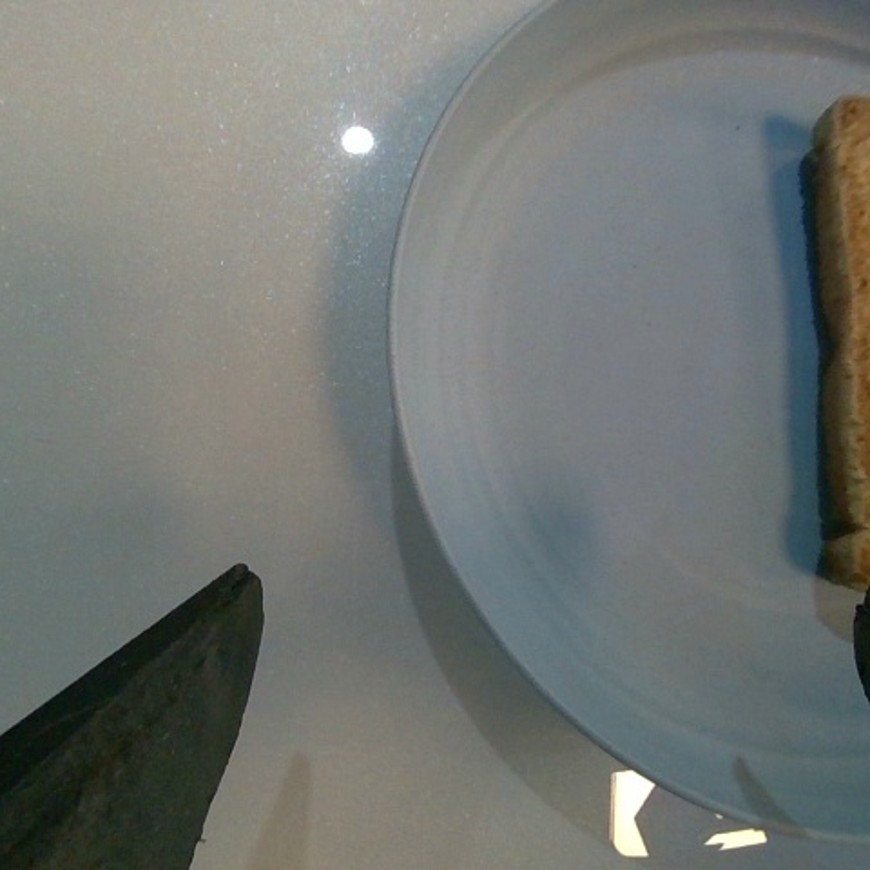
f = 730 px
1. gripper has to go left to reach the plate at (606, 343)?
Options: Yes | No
No
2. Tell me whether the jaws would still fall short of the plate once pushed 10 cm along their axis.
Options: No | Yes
No
